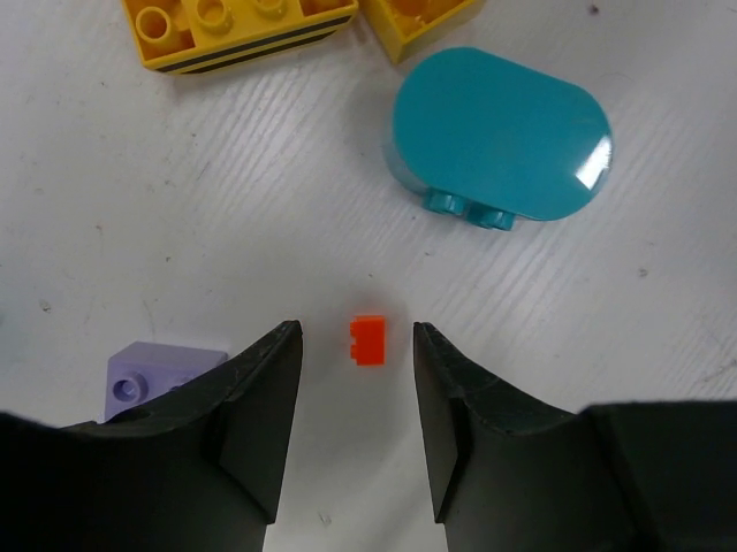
Can you tell how far the tiny orange lego at (369, 340) is from the camera? Answer in a sentence. -> From the viewpoint of this photo, the tiny orange lego at (369, 340) is 0.153m away.
Where along the depth axis is the rounded teal lego at (498, 132), counting from the camera? Answer in a sentence. -> Looking through the camera, the rounded teal lego at (498, 132) is about 0.120m away.
Does the lilac lego at (162, 376) sit beyond the 0.09m mark from the camera? (yes/no) -> Yes
